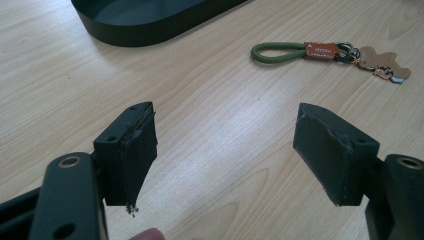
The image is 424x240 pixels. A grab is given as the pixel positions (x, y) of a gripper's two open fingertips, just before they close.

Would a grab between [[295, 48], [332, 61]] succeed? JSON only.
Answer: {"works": false, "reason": "too_narrow"}

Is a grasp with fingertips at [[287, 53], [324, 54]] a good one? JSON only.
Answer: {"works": false, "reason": "too_narrow"}

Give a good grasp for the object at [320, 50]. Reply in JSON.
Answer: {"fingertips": [[301, 41], [311, 67]]}

